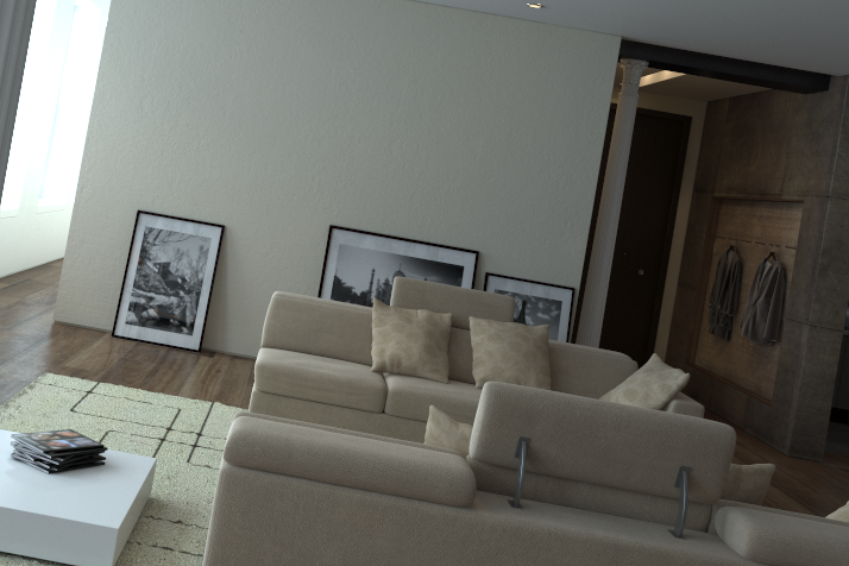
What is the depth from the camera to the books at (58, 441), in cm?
423.3
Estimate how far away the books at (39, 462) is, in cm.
423.1
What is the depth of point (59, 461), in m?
4.21
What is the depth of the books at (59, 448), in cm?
421.7
